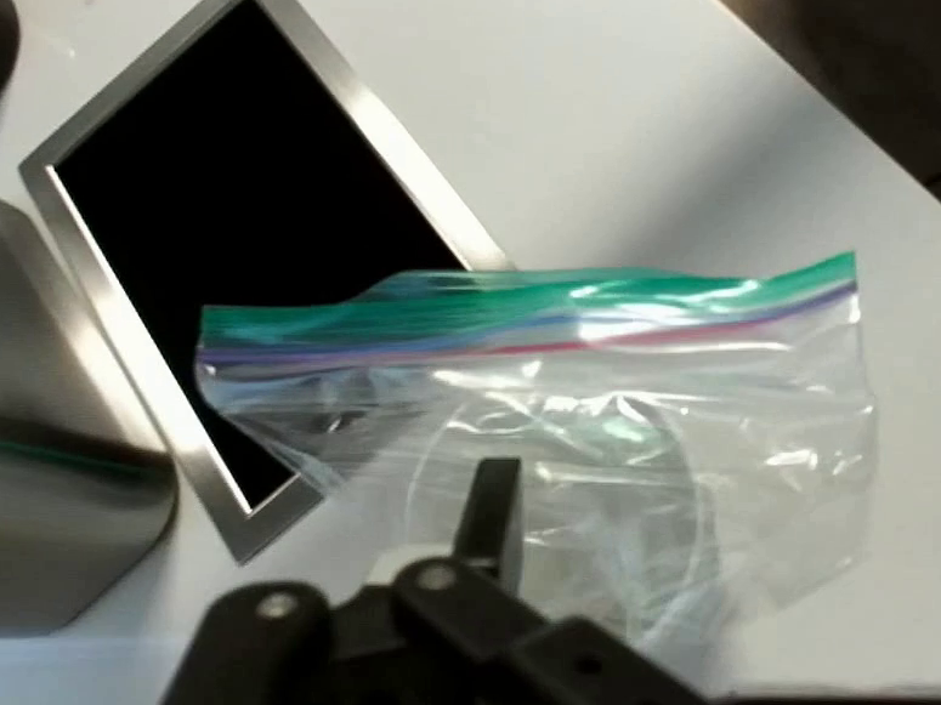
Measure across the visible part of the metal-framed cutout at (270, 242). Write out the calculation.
Real span ≈ 18.7 cm
Endpoints: (124, 365), (405, 129)
Span in the image = √((405 - 124)² + (365 - 129)²) = 367 px
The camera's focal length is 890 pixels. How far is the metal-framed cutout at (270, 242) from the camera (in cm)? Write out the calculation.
Depth = focal length × real span / span in the image = 890 × 18.7 / 367 = 45.3 cm
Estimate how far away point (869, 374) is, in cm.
35.5
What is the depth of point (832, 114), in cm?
38.7
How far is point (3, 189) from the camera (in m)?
0.515
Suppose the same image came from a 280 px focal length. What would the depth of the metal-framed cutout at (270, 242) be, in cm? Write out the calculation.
Depth = focal length × real span / span in the image = 280 × 18.7 / 367 = 14.3 cm
